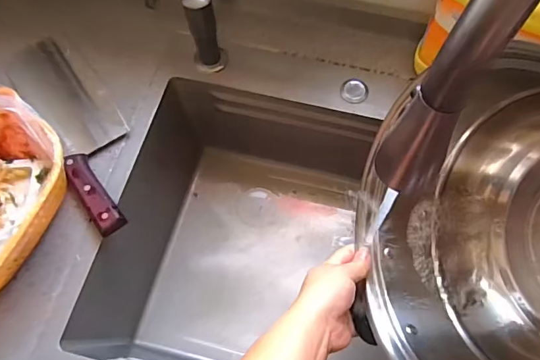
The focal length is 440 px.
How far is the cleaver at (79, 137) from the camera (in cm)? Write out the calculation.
Edge pixels: (25, 47), (126, 224)
True span ≈ 26.2 cm
Apparent span = sqrt((126 - 25)^2 + (224 - 47)^2) = 204 px
Depth = focal length * true span / apparent span = 440 * 26.2 / 204 = 56.5 cm
